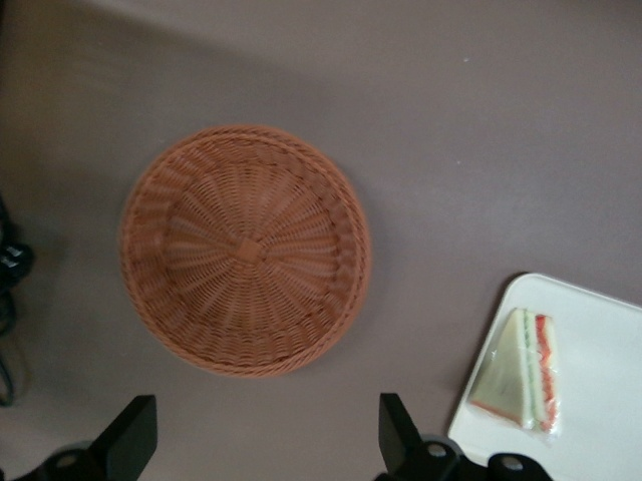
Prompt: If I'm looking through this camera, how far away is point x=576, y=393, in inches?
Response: 20.0 in

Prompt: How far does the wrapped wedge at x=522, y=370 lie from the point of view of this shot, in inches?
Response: 17.7 in

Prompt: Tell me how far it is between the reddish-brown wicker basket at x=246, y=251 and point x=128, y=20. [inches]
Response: 12.5 in

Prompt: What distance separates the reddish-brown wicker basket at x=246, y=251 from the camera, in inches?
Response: 19.3 in

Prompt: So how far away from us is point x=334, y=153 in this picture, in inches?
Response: 19.0 in

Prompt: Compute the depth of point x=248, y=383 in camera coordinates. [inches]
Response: 20.7 in

